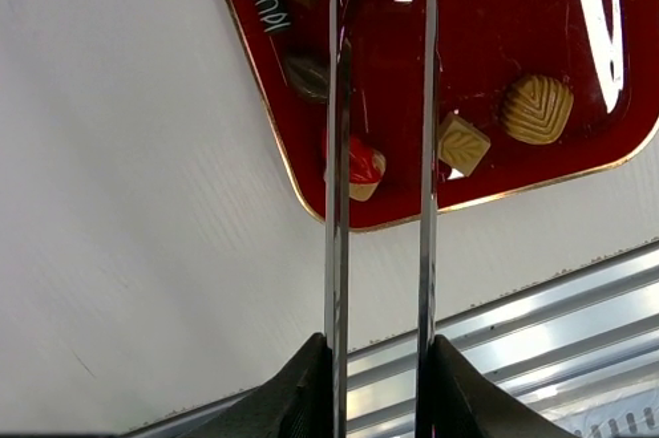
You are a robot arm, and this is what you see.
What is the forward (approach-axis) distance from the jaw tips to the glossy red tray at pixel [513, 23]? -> 14.8 centimetres
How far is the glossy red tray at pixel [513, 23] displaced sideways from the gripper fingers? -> right 5.8 centimetres
